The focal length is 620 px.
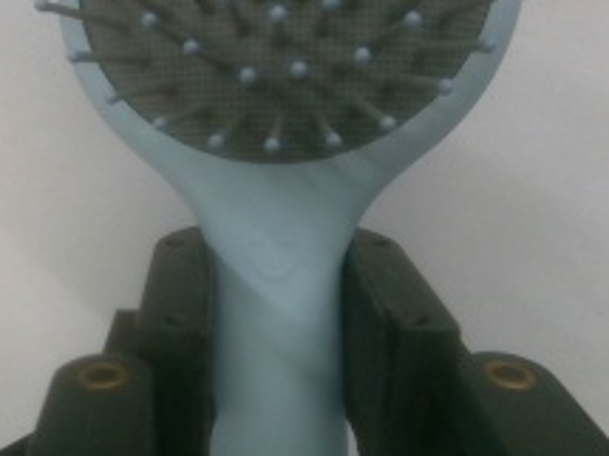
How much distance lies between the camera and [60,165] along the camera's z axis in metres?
0.17

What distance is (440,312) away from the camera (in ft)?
0.26

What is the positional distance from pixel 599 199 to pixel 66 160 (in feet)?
0.48

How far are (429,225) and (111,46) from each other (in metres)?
0.11

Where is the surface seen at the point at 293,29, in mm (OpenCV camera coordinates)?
(-2, -28, 86)

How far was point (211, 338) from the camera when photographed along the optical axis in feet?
0.27

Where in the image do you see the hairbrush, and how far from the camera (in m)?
(276, 307), 0.090 m

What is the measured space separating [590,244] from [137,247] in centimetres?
11.8

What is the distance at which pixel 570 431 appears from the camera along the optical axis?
64 millimetres

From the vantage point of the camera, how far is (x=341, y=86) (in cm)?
8.8

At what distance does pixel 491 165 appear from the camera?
0.18 meters

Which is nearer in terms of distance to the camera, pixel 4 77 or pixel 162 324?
pixel 162 324

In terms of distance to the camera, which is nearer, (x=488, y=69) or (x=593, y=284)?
(x=488, y=69)

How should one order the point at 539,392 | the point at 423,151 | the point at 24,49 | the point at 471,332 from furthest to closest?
the point at 24,49, the point at 471,332, the point at 423,151, the point at 539,392

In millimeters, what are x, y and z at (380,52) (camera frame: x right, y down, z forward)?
(10, -24, 88)

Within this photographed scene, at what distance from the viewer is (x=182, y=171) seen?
90 millimetres

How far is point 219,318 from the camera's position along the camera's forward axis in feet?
0.30
